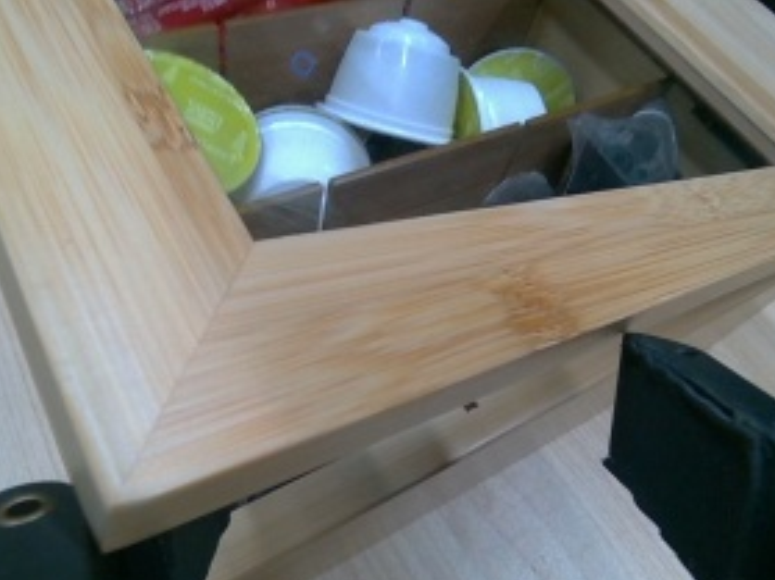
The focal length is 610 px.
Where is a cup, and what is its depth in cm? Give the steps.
Location: (395, 81)
Endpoints: (342, 58), (456, 96)
Span in pixels = √((456 - 342)² + (96 - 58)²) = 120 px
Physical span ≈ 4.0 cm
Depth = focal length · physical span / span in pixels = 610 · 4.0 / 120 = 20.3 cm
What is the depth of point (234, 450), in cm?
6.2
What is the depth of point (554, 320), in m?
0.086
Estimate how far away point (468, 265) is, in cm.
8.7
